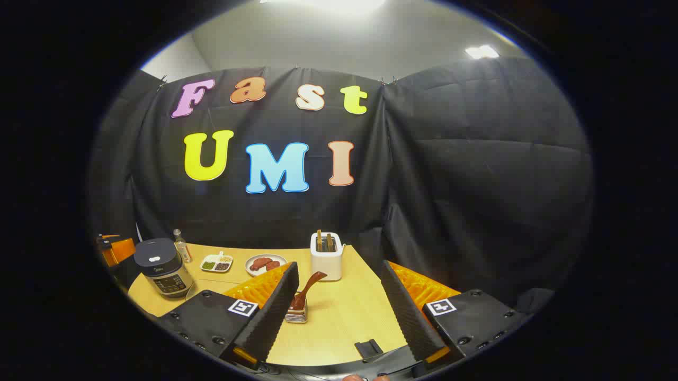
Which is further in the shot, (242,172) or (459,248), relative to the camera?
(242,172)

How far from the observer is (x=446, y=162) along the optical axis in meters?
0.718

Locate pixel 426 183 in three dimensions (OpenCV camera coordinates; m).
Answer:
(0.481, -0.068, 0.854)

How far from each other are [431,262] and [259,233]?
3.256ft

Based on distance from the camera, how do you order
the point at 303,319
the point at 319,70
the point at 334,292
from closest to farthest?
the point at 303,319
the point at 334,292
the point at 319,70

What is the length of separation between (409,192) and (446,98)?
68.0 centimetres

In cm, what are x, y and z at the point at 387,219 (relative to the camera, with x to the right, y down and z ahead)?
(31.0, 18.8, 106.7)

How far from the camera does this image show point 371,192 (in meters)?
1.097

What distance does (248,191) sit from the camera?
83.5cm

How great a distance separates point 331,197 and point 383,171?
0.392 meters

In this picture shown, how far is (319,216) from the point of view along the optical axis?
99.7cm

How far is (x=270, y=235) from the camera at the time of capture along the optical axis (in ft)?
2.927

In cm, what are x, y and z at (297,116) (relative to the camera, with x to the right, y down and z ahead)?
(-25.7, -53.2, 89.7)

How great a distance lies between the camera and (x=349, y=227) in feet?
3.555

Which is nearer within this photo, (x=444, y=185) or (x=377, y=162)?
(x=444, y=185)

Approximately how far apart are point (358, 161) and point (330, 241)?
645 mm

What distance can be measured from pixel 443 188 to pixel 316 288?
784mm

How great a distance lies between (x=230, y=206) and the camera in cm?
79.9

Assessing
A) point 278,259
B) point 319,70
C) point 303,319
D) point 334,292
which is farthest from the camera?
point 319,70

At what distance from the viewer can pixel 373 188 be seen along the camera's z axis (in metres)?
1.095

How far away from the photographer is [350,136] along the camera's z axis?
1037mm

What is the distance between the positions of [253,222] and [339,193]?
54.6 centimetres
